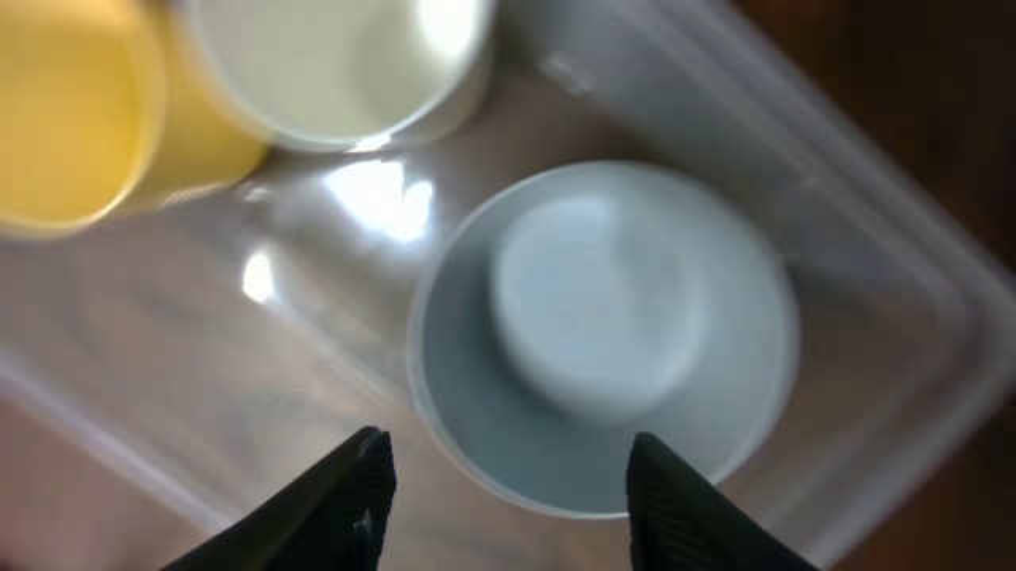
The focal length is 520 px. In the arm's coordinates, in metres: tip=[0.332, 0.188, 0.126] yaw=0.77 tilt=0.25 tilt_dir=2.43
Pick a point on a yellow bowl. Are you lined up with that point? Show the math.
Yellow bowl: pixel (121, 141)
Spot straight below the gripper: (512, 307)
Error right in the image ≈ -0.133 m
Error up in the image ≈ 0.069 m
Image right, in the arm's axes = (cos(yaw), sin(yaw)) = (cos(0.77), sin(0.77)) = (0.718, 0.696)
Image up, in the arm's axes = (-sin(yaw), cos(yaw)) = (-0.696, 0.718)
Move = error right × image right + error up × image up = -0.133 × (0.718, 0.696) + 0.069 × (-0.696, 0.718) = (-0.144, -0.043) m
Goal = tip + move = (0.332, 0.188) + (-0.144, -0.043) = (0.188, 0.145) m
Length of the move = √((-0.144)² + (-0.043)²) = 0.150 m
Lined up (within 0.02 m)? 0.150 ≥ 0.02, so no
